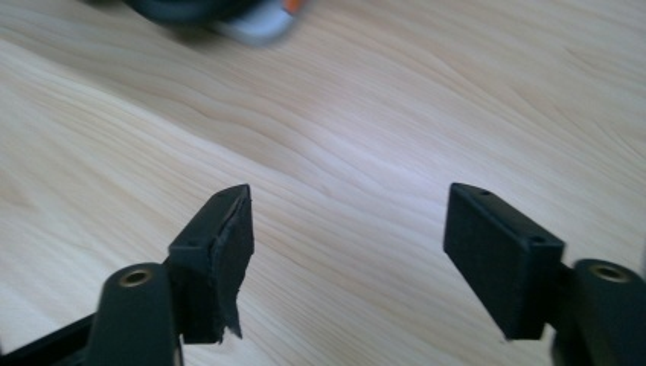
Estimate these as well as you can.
From where this photo was taken, how far away is the spot at pixel (334, 260)? Answer in a sentence.
=> Seen from the camera, the spot at pixel (334, 260) lies at a depth of 189 mm.
How far back from the lens is the rack seen at (261, 20)? Answer in a sentence.
=> The range from the camera to the rack seen at (261, 20) is 244 mm.
Please determine how far apart the rack seen at (261, 20) and the spot at pixel (559, 104) are. Answer in a sentence.
=> The direct distance between the rack seen at (261, 20) and the spot at pixel (559, 104) works out to 219 mm.
For this image, determine the depth of the spot at pixel (521, 60). Answer in a sentence.
=> Judging by eye, the spot at pixel (521, 60) is 240 mm from the camera.
